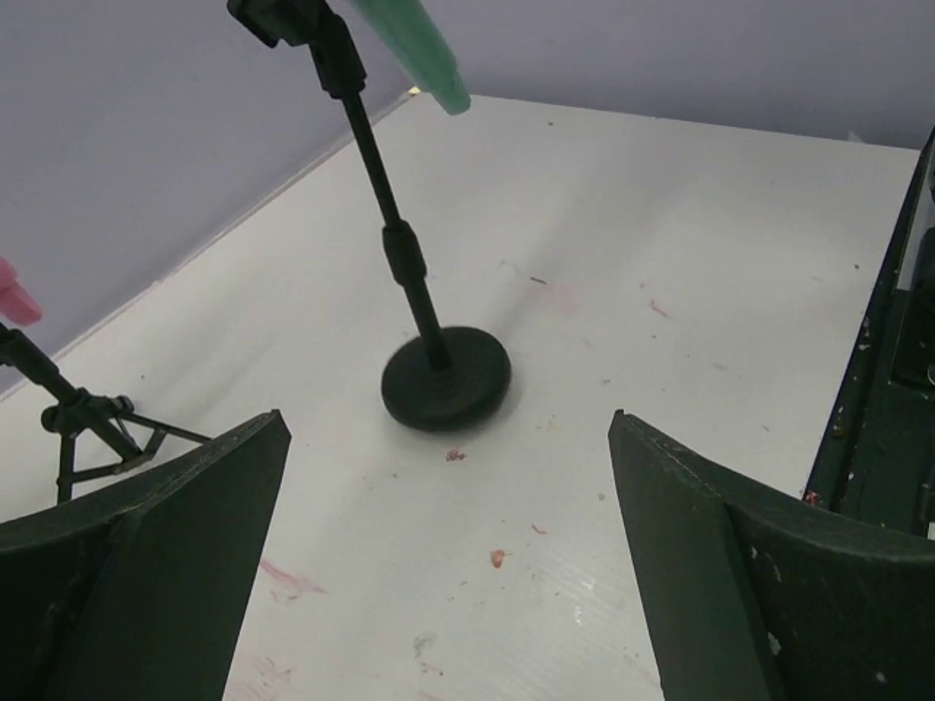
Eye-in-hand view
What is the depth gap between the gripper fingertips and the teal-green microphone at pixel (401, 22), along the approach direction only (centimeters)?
26.0 centimeters from the fingertips.
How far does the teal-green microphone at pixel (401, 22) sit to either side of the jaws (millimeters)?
It's 32 millimeters left.
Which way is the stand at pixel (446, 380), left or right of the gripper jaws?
Left.
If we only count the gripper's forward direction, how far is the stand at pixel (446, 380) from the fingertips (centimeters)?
20.0 centimeters or so.
